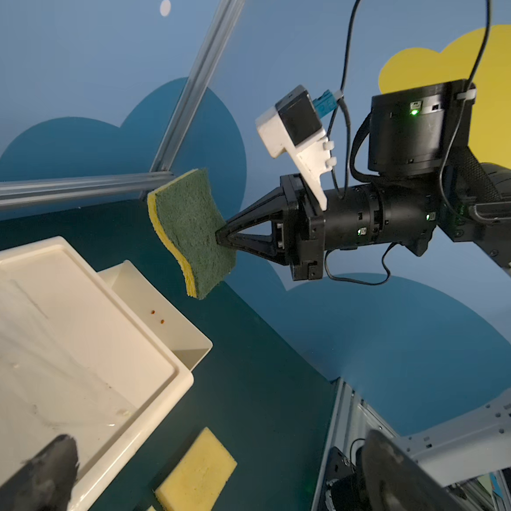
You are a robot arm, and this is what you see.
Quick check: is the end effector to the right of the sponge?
yep
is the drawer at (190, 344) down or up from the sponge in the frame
down
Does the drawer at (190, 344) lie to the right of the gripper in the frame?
nope
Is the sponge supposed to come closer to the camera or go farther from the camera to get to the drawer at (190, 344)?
farther
